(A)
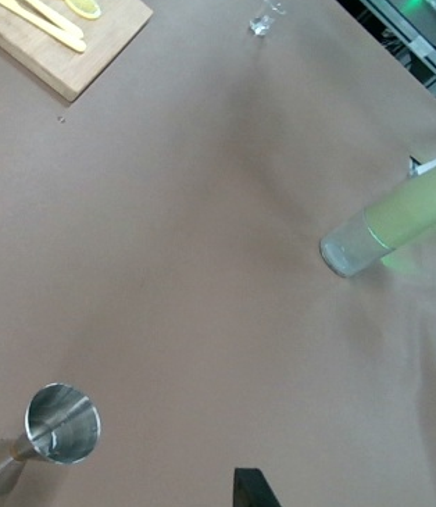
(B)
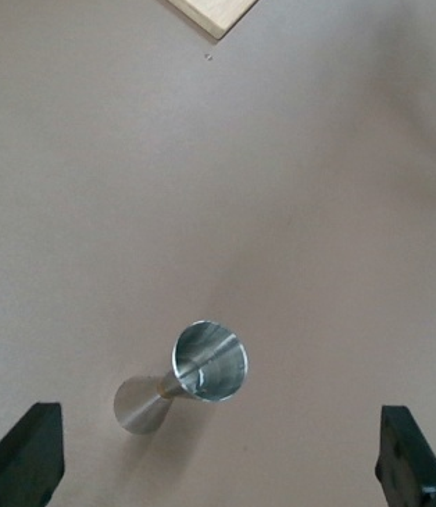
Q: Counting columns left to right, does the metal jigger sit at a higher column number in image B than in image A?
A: yes
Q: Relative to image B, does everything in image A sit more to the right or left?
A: left
